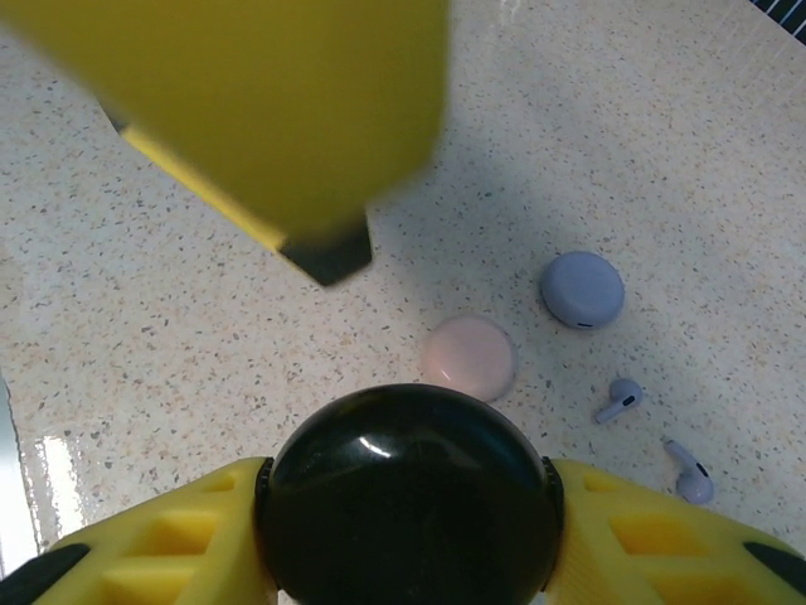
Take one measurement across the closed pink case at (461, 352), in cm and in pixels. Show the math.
True span: about 5.0 cm
Edges: (426, 340), (515, 370)
Apparent span = sqrt((515 - 426)^2 + (370 - 340)^2) = 94 px
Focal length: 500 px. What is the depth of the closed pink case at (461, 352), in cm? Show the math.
Depth = focal length * true span / apparent span = 500 * 5.0 / 94 = 26.6 cm
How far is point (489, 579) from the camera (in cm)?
7.1
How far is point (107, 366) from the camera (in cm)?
25.2
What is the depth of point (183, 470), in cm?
23.3
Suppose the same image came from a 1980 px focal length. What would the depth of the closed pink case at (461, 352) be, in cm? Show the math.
Depth = focal length * true span / apparent span = 1980 * 5.0 / 94 = 105.3 cm
